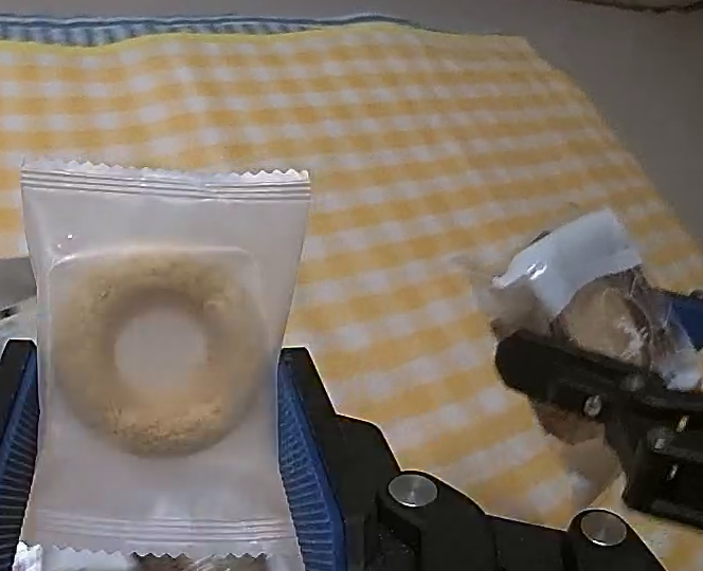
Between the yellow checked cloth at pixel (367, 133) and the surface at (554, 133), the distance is 24.7 centimetres.
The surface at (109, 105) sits 50.6 centimetres from the camera.
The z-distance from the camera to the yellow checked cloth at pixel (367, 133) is 59.3 centimetres.
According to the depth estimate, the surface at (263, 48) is 61.4 centimetres from the camera.
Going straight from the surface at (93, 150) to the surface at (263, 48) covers 22.2 centimetres.
